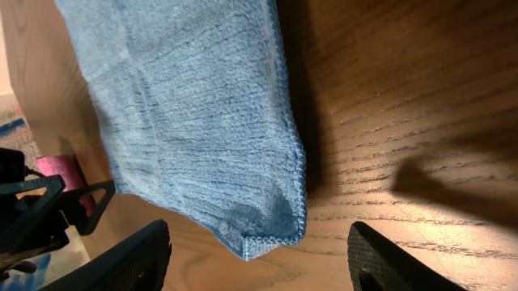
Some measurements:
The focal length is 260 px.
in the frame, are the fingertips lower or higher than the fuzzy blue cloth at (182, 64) lower
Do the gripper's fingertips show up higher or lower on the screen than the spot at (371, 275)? higher
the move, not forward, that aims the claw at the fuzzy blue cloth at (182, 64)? left 4.6 cm, up 4.9 cm
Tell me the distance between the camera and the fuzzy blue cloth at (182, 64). ~15.9 cm
